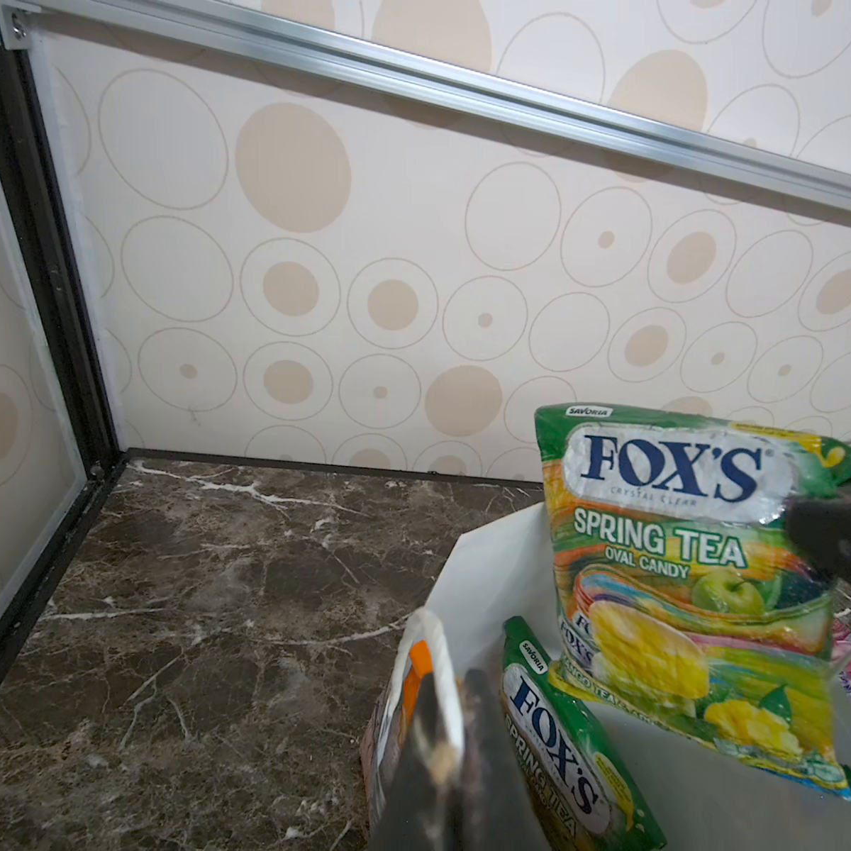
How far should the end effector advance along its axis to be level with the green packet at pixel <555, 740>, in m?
0.054 m
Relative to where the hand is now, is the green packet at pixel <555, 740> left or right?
right
